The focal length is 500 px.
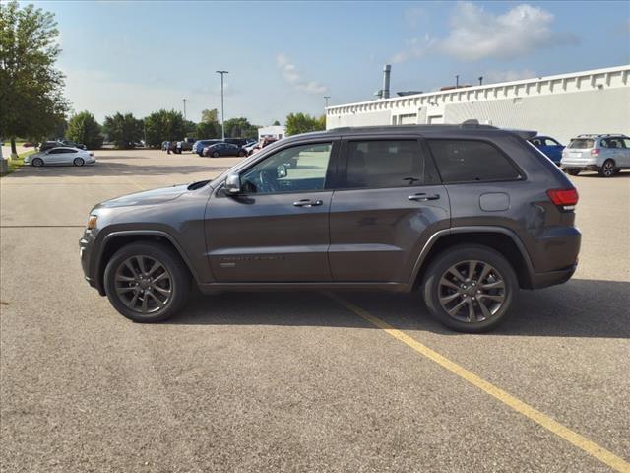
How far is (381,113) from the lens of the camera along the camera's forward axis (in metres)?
48.4

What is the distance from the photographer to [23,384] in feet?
11.8

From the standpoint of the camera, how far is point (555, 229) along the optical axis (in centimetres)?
424

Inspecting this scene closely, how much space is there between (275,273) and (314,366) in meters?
1.02

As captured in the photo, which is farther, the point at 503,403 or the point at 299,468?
the point at 503,403

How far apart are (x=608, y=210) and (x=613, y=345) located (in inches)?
361

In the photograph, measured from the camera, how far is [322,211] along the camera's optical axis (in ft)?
14.3

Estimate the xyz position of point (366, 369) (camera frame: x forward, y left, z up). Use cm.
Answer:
(374, -39, -99)

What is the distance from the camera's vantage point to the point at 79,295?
5695 mm

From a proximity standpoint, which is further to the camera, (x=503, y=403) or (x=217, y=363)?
(x=217, y=363)

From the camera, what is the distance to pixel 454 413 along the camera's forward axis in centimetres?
313

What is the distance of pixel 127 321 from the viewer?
15.9ft

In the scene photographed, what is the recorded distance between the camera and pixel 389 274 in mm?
4414

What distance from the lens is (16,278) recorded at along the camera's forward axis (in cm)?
643

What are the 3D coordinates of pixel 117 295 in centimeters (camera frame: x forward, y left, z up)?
(477, 189, -56)

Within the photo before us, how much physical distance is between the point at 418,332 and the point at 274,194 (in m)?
1.78

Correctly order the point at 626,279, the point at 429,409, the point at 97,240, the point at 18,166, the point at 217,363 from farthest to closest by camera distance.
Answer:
1. the point at 18,166
2. the point at 626,279
3. the point at 97,240
4. the point at 217,363
5. the point at 429,409

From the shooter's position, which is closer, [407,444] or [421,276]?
[407,444]

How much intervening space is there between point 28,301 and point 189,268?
2.20 m

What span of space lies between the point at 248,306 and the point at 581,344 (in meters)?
3.10

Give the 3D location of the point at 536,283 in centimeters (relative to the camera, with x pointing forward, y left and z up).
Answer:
(431, -192, -40)

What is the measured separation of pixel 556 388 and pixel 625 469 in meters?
0.86

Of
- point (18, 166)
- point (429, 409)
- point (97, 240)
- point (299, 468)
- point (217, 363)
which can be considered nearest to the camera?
point (299, 468)
